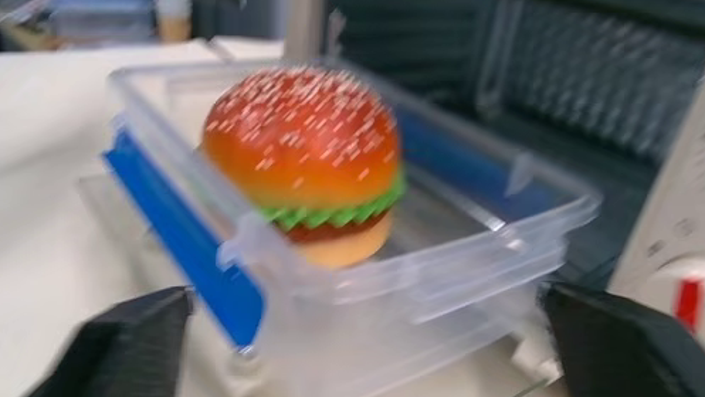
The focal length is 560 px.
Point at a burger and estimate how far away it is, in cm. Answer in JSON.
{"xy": [302, 138], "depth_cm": 23.3}
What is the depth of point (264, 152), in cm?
23.1
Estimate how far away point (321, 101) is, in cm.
24.6
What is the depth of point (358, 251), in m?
0.250
